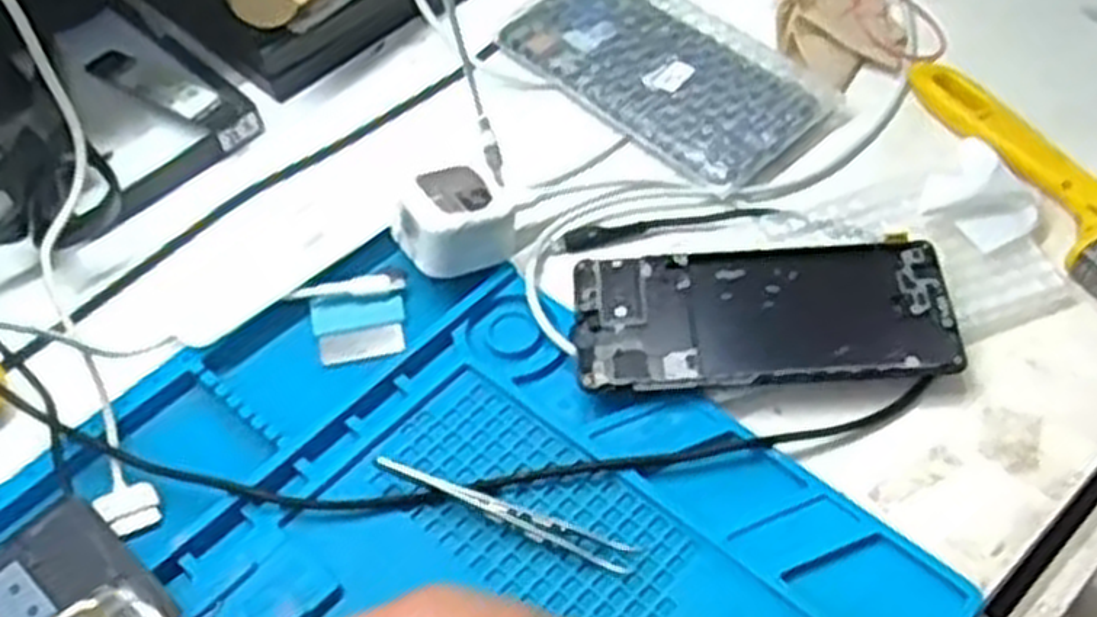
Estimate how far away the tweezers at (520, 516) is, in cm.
44.6
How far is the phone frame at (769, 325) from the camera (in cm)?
49.6
